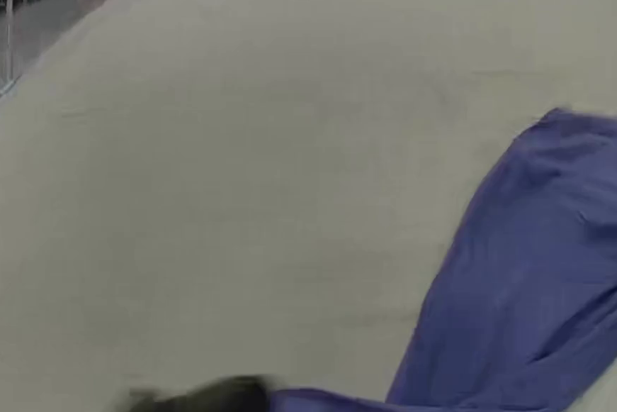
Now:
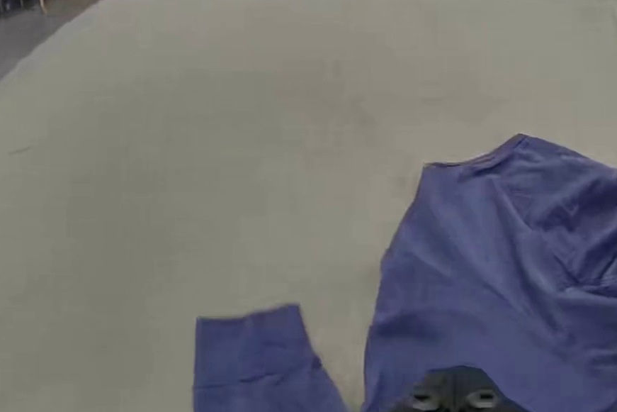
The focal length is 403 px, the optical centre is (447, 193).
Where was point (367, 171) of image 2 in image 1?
[429, 139]
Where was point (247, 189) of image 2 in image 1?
[305, 153]
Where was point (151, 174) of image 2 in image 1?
[202, 137]
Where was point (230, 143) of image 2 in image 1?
[285, 109]
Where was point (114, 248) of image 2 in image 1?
[162, 210]
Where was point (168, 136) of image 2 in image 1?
[219, 102]
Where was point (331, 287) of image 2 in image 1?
[398, 251]
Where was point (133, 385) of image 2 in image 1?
[180, 350]
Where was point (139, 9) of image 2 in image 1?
out of view
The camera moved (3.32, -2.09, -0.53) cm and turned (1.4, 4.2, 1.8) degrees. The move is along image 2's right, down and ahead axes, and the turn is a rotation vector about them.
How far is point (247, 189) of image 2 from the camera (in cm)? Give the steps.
In image 1: (305, 153)
Lens distortion: too large to triangulate
Estimated depth ~ 37.6 cm
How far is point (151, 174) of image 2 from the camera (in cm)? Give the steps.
In image 1: (202, 137)
Lens distortion: too large to triangulate
Estimated depth ~ 37.5 cm
